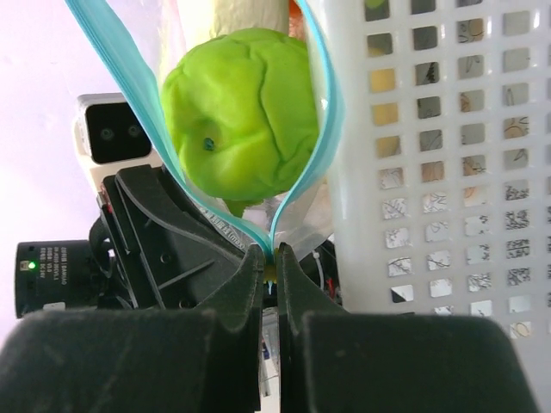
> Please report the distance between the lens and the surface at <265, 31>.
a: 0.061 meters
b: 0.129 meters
b: 0.129 meters
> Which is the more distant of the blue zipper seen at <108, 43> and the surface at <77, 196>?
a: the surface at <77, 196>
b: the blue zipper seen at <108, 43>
a: the surface at <77, 196>
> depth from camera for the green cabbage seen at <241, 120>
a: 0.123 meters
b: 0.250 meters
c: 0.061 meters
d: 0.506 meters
a: 0.123 meters
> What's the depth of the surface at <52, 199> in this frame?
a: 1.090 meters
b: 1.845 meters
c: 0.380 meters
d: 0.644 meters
d: 0.644 meters
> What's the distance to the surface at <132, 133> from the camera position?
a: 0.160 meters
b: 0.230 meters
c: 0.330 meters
b: 0.230 meters
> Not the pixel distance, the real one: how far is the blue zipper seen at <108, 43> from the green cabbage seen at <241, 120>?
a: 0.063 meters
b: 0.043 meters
a: 0.063 meters
